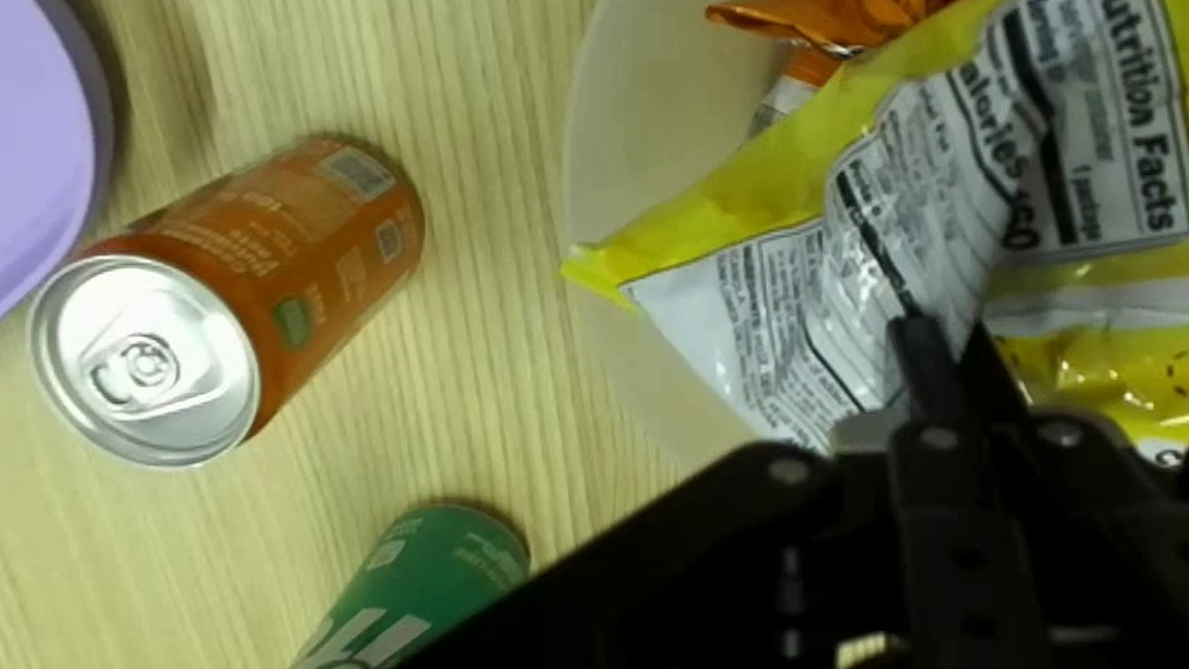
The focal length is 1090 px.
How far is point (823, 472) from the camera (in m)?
0.122
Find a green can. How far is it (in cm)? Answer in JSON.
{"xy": [445, 562], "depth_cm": 34.4}
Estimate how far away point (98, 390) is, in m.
0.251
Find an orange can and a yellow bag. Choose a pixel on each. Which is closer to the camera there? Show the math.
Orange can: at (202, 310), depth ≈ 24.5 cm
Yellow bag: at (1051, 162), depth ≈ 15.5 cm
Depths: 15.5 < 24.5
Answer: yellow bag
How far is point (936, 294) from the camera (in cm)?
15.7
